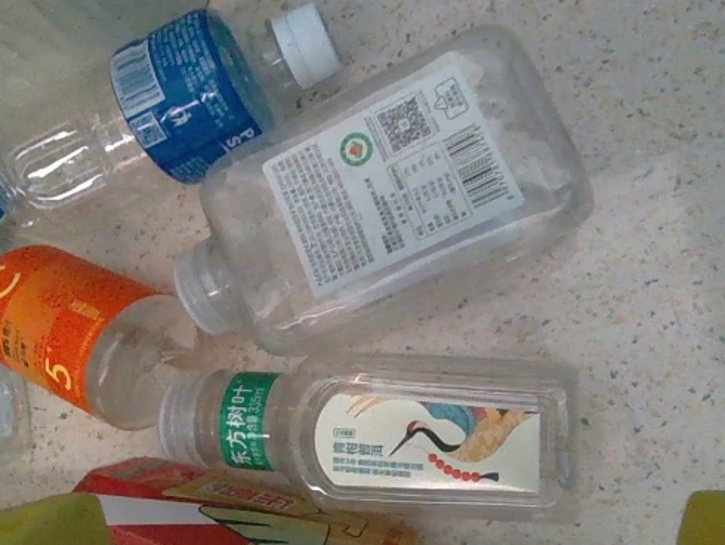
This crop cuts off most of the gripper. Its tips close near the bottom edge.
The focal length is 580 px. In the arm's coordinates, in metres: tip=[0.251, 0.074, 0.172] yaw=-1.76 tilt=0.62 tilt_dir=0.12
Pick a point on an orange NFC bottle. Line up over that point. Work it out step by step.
Orange NFC bottle: at (79, 329)
Where the gripper would land: (455, 450)
Gap right in the picture ≈ -0.142 m
Gap up in the picture ≈ 0.043 m
Picture right, in the arm's axes = (cos(yaw), sin(yaw)) = (cos(-1.76), sin(-1.76)) = (-0.188, -0.982)
Picture up, in the arm's axes = (-sin(yaw), cos(yaw)) = (0.982, -0.188)
Move = gap right · picture right + gap up · picture up = -0.142 · (-0.188, -0.982) + 0.043 · (0.982, -0.188) = (0.069, 0.131) m
New position = tip + move = (0.251, 0.074) + (0.069, 0.131) = (0.320, 0.205) m
Distance to move = √(0.069² + 0.131²) = 0.148 m
Already lined up (within 0.02 m)? 0.148 ≥ 0.02, so no
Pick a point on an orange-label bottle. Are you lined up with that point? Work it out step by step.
Orange-label bottle: at (40, 308)
Where the gripper would land: (455, 450)
Gap right in the picture ≈ -0.163 m
Gap up in the picture ≈ 0.051 m
Picture right, in the arm's axes = (cos(yaw), sin(yaw)) = (cos(-1.76), sin(-1.76)) = (-0.188, -0.982)
Picture up, in the arm's axes = (-sin(yaw), cos(yaw)) = (0.982, -0.188)
Move = gap right · picture right + gap up · picture up = -0.163 · (-0.188, -0.982) + 0.051 · (0.982, -0.188) = (0.081, 0.150) m
New position = tip + move = (0.251, 0.074) + (0.081, 0.150) = (0.332, 0.224) m
Distance to move = √(0.081² + 0.150²) = 0.170 m
Lined up (within 0.02 m)? 0.170 ≥ 0.02, so no
